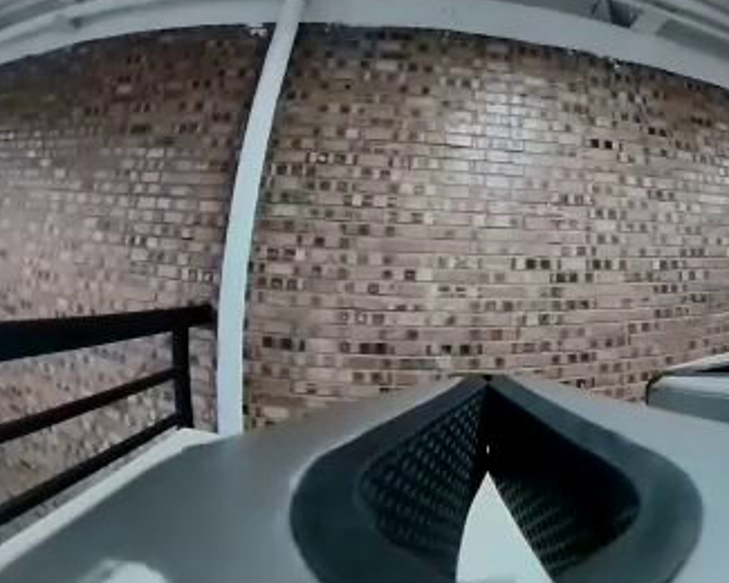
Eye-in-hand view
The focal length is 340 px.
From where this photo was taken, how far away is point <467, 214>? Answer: 1.38 metres.
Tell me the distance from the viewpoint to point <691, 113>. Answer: 1.13 metres.
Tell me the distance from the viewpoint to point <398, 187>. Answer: 1.42 metres.
